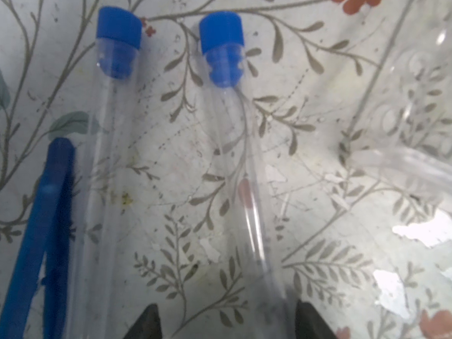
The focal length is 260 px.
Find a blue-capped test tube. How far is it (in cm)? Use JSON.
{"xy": [240, 166], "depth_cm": 10.0}
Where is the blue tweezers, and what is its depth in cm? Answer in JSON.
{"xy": [45, 240], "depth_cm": 10.1}
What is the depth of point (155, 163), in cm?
10.5
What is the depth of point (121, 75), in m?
0.097
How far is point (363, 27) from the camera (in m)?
0.092
